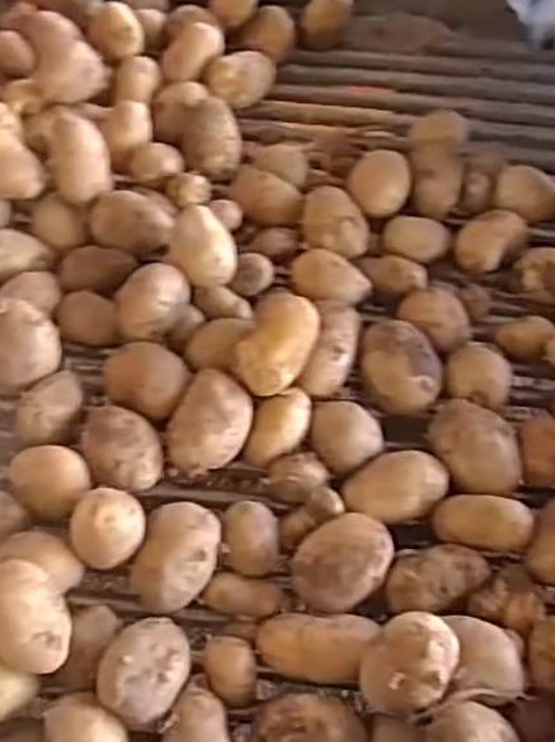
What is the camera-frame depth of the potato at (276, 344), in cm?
67.4
